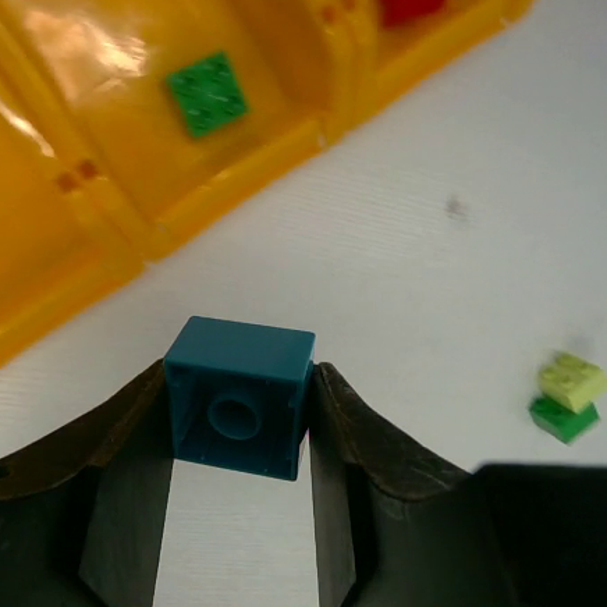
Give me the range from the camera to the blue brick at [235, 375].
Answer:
Estimated at 12.3 centimeters.
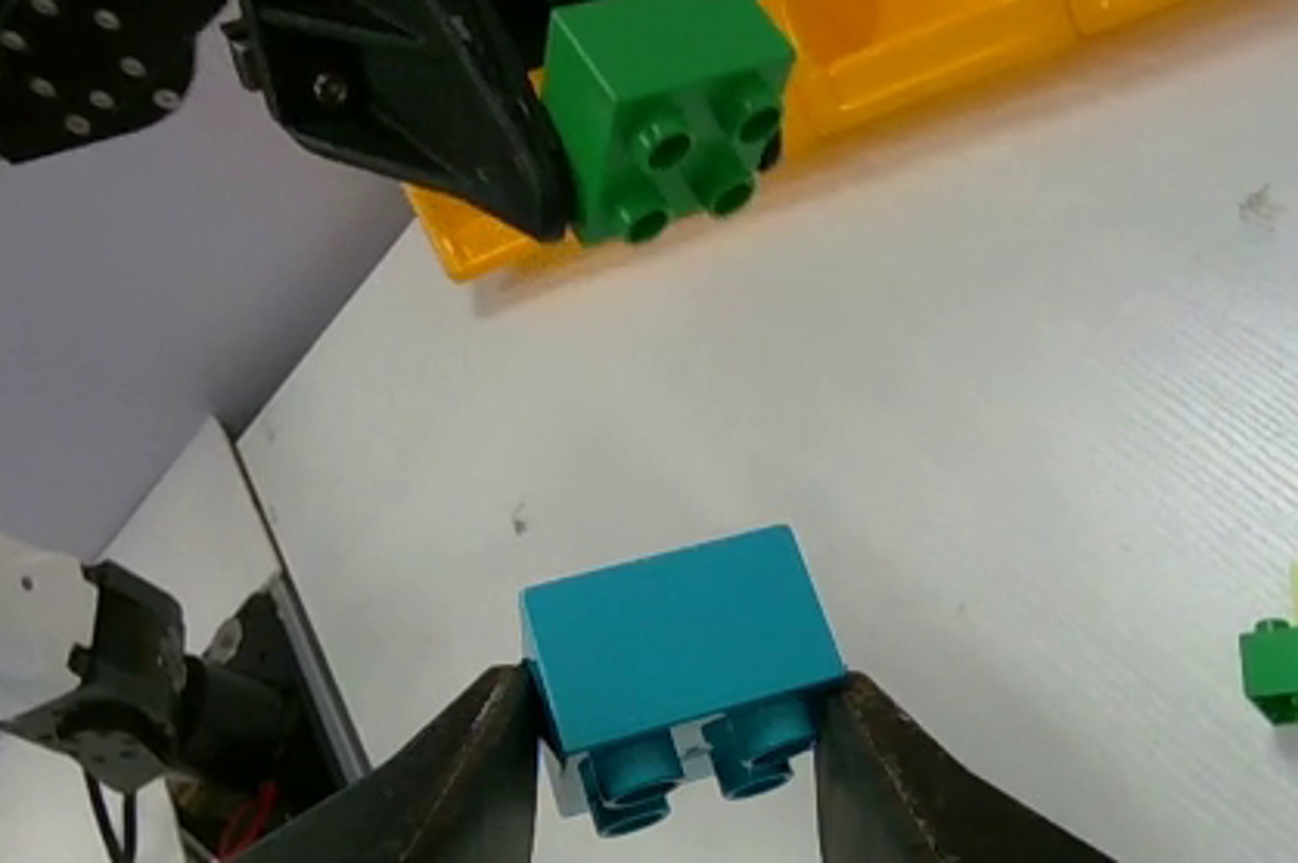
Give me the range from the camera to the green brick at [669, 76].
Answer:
Estimated at 17.5 centimeters.
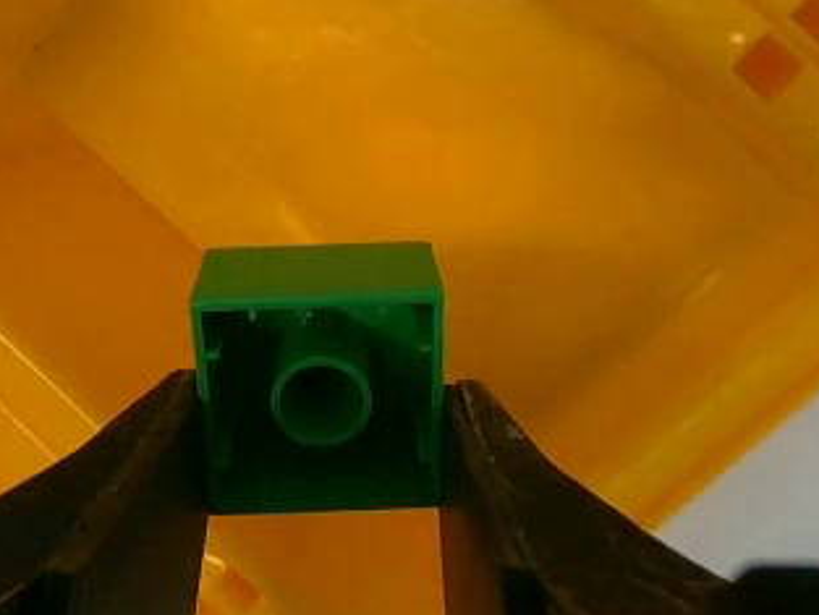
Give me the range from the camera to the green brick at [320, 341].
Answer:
Estimated at 13.2 centimeters.
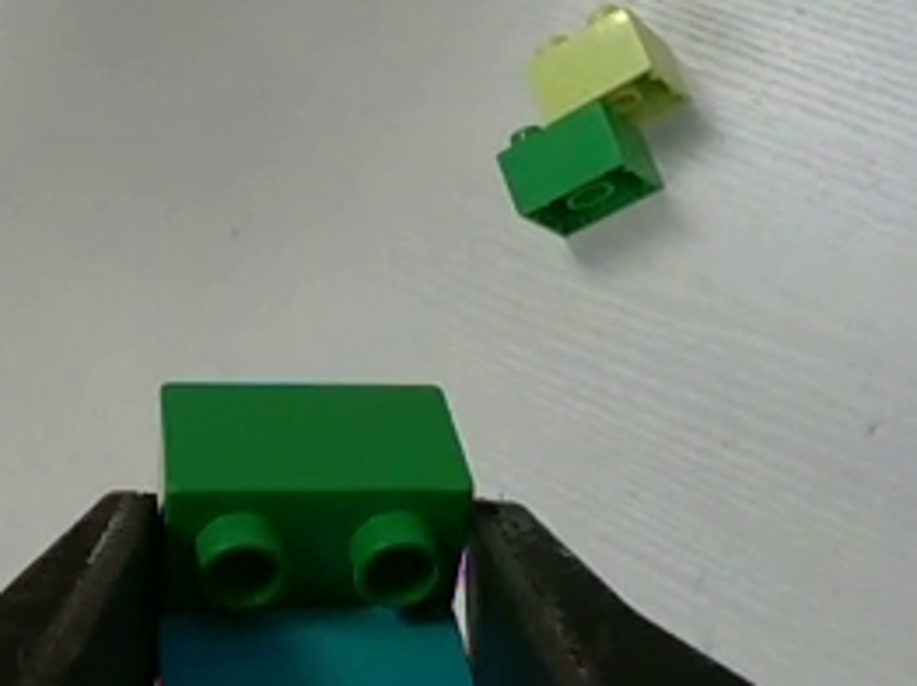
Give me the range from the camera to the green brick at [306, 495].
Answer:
Estimated at 13.7 centimeters.
